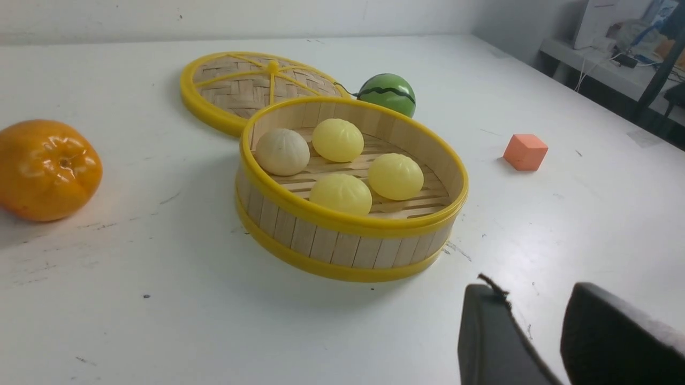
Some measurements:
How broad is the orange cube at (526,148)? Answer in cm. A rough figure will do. about 5 centimeters
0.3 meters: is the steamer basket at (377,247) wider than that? no
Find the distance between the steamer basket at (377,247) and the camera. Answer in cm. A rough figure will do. about 39 centimeters
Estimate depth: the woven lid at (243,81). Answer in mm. about 580 millimeters
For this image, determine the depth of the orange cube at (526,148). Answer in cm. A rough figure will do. about 61 centimeters
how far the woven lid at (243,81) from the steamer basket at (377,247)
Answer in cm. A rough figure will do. about 30 centimeters
